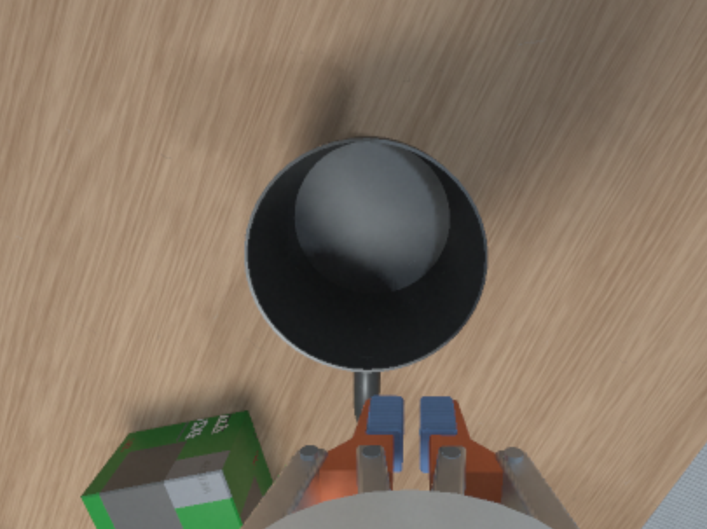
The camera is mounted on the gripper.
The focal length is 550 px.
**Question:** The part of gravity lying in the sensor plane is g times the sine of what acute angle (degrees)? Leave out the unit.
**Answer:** 17

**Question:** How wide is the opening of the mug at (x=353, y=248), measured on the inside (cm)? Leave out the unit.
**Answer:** 7.8

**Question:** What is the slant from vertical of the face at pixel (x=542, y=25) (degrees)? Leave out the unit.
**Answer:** 90

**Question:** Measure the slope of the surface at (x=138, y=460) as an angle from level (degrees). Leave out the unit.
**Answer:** 90

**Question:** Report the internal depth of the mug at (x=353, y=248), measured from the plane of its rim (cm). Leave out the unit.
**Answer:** 6.5

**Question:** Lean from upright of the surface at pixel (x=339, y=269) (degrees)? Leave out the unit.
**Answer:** 90

